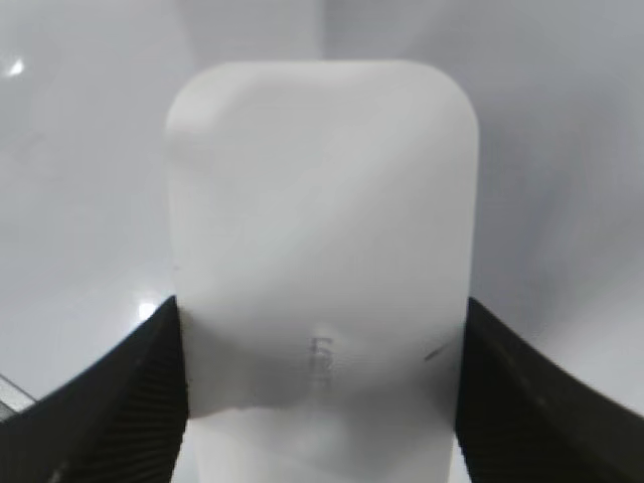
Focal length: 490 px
**Where along the depth axis is point [129, 392], counting from the camera? Reply in plain English.**
Depth: 7.9 centimeters.

**How far away does point [523, 390] sit from the point where this was shot? Reply in plain English.**
Close to 7.8 centimeters.

**Say whether point [233, 281] sits closer to the lens than point [476, 199] does. Answer yes or no.**
yes

**What's the range from the camera to point [21, 255]? Reply in plain English.**
Looks like 20.1 centimeters.

**Point [476, 199] from point [32, 105], distance? Reply in plain English.**
Around 16.6 centimeters.

**I'm wondering how far point [70, 40] is from point [21, 255]. Reply in plain English.**
I get 8.8 centimeters.

**Quick one: depth of point [70, 40]? Reply in plain English.**
The depth is 17.5 centimeters.

